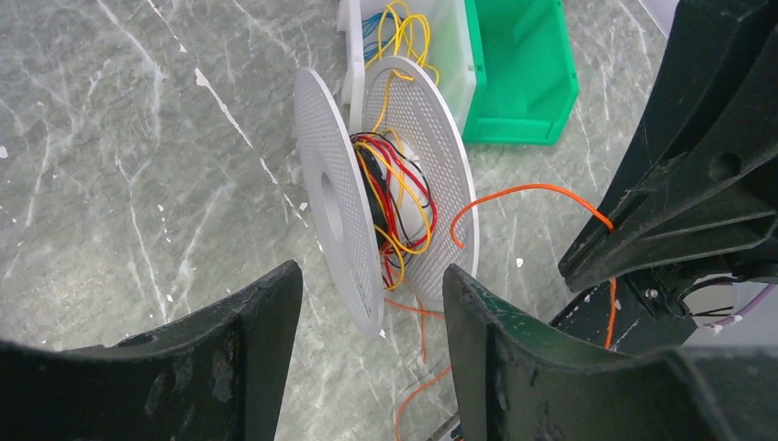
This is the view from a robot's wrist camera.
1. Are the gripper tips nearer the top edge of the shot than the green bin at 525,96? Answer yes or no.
No.
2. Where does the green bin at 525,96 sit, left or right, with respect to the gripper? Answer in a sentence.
To grasp the green bin at 525,96, the jaws have to slide right.
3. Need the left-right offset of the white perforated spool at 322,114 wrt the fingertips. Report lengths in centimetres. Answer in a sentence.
The left/right displacement of the white perforated spool at 322,114 relative to the tool tip is 3.5cm to the left.
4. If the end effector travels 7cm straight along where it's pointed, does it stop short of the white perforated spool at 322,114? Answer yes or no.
yes
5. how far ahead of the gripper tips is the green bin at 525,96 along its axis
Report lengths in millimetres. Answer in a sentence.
The approach depth from the fingertips to the green bin at 525,96 is about 351mm.
